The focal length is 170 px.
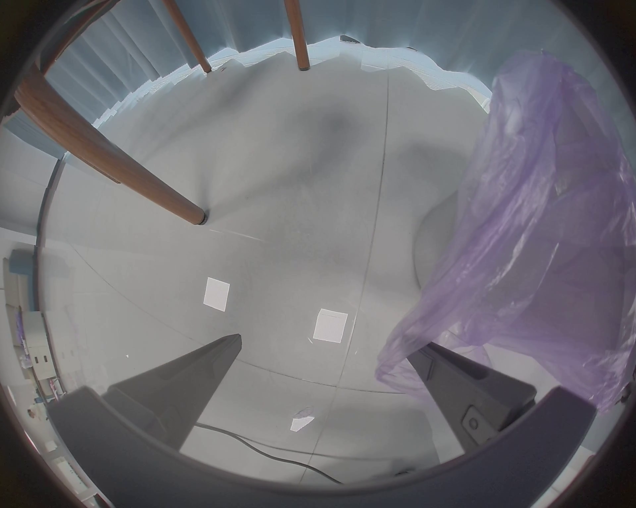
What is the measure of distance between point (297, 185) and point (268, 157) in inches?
2.99

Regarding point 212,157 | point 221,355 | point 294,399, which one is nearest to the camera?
point 221,355

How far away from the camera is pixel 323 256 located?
0.238 m

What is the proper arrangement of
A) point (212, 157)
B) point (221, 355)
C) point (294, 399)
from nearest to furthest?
point (221, 355)
point (294, 399)
point (212, 157)

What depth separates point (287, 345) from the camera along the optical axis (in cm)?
22.8

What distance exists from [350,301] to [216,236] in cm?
22.6

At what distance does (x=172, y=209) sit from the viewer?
18.7 cm

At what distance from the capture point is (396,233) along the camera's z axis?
9.30 inches

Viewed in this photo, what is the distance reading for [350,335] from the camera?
0.226 m

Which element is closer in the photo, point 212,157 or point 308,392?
point 308,392

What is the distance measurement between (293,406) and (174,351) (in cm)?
23.9

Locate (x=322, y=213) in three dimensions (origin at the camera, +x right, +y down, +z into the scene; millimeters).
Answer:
(7, -60, 244)

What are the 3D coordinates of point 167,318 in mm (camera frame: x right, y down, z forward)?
(-277, 118, 241)

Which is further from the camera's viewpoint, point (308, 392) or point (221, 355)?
point (308, 392)

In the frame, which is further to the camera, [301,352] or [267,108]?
[267,108]

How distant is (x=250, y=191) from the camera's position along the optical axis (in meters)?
0.251

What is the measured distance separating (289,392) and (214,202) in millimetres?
328

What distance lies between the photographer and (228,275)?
241 mm

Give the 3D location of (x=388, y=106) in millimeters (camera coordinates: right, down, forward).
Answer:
(141, -295, 259)

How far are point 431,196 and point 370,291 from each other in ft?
0.605

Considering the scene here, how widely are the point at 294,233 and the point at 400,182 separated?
186mm

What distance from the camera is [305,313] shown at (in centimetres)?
23.1

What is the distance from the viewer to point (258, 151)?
0.843 feet
